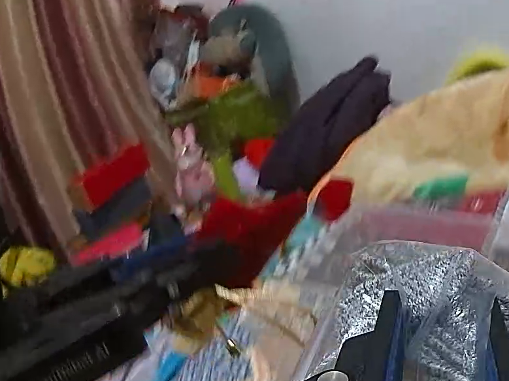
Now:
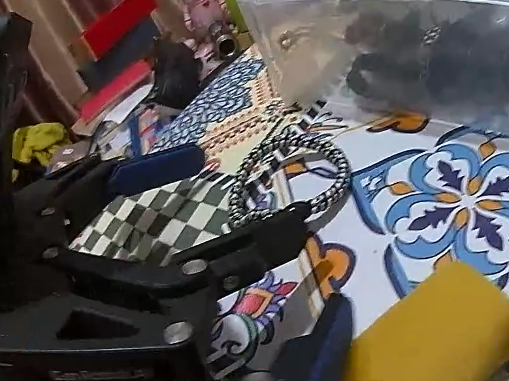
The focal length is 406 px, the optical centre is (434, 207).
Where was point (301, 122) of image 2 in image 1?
out of view
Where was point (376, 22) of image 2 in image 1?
hidden
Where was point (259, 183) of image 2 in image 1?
out of view
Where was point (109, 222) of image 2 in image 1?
out of view
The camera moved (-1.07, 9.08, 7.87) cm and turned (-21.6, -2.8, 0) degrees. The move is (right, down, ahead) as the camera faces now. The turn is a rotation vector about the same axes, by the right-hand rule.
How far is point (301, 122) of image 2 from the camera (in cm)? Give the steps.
In image 1: out of view, so can't triangulate
Depth by eye: about 22.1 cm
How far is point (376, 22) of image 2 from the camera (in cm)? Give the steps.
In image 1: hidden, so can't triangulate
Depth by eye: about 15.9 cm
